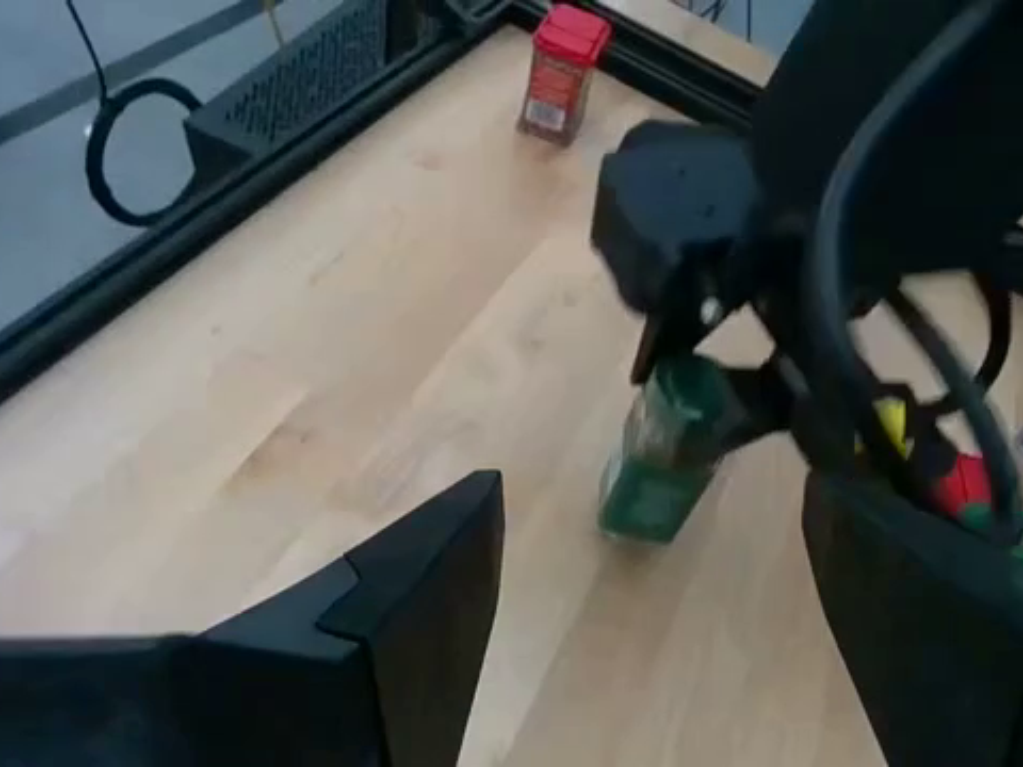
How far off is the green-lidded jar at pixel (663,461) from whoever took this picture?
a) 12.1 inches
b) 7.5 inches
a
is the green-lidded jar at pixel (663,461) over 4.5 inches wide
a) Yes
b) No
b
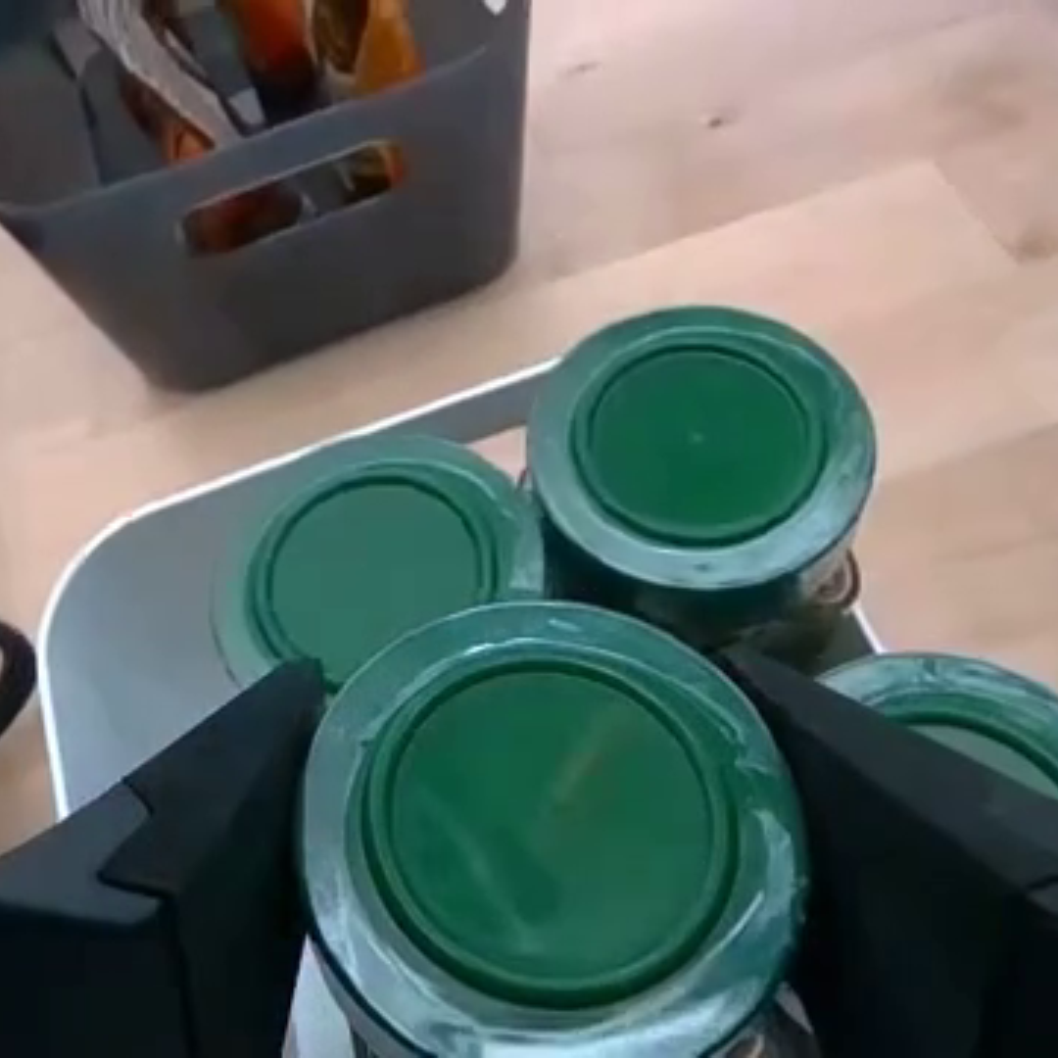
How far off is the green-lidded jar at pixel (553,839) from whoever took this picture?
a) 3.1 inches
b) 1.8 inches
a
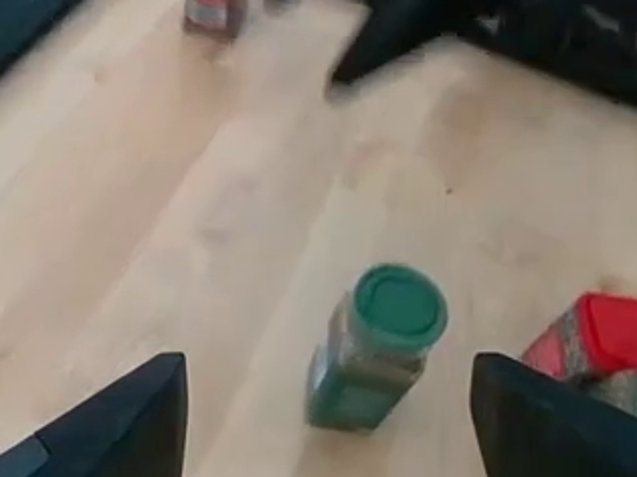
How far off is the green-lidded jar at pixel (391,314) from whoever took this picture?
a) 20.2 inches
b) 11.5 inches
c) 6.5 inches
d) 3.7 inches
b
